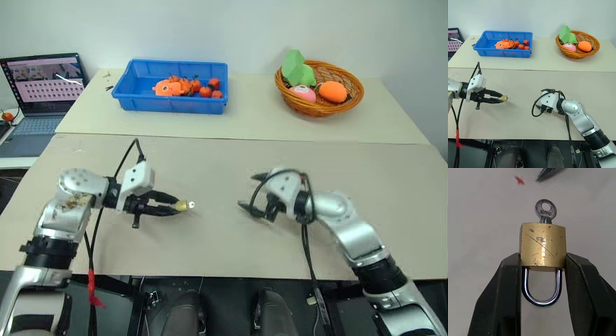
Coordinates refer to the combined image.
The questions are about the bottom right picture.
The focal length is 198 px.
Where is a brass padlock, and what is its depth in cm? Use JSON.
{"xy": [543, 244], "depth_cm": 9.4}
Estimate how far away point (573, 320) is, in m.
0.079
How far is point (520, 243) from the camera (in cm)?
10.0
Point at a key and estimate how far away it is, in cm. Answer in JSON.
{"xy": [544, 210], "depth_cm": 10.4}
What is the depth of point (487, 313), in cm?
6.3
